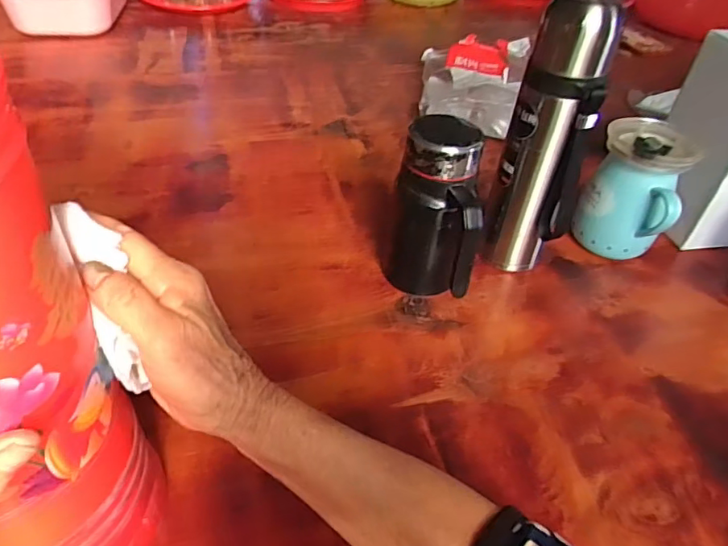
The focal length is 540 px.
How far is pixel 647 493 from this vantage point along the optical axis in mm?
393

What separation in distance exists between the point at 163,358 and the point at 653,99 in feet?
2.752

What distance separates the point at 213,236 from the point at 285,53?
54.8 cm

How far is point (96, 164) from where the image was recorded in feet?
2.142

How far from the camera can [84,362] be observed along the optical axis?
9.53 inches

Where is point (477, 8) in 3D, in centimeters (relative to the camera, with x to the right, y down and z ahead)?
(26.8, -62.6, 130.4)

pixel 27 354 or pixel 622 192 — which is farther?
pixel 622 192

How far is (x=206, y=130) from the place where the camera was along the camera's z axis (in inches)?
28.44

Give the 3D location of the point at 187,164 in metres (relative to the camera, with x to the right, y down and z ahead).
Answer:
(-0.219, -0.134, 0.662)

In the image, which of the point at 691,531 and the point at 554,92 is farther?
the point at 554,92

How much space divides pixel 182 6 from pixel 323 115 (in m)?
0.583

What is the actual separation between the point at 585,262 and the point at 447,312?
0.555ft

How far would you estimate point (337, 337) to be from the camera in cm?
47.8

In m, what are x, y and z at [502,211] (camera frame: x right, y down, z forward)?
(0.132, -0.059, 0.527)

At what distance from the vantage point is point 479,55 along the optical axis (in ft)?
2.917

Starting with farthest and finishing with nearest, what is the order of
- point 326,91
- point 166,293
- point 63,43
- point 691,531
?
point 63,43, point 326,91, point 691,531, point 166,293

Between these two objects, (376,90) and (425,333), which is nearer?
(425,333)

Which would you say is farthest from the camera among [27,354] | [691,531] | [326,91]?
[326,91]

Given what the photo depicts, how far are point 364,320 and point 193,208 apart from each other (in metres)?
0.247

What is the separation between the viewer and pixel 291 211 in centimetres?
60.9

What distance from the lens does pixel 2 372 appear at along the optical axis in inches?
7.55

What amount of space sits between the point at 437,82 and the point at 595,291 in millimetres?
427

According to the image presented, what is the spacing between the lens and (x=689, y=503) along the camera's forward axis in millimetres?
390
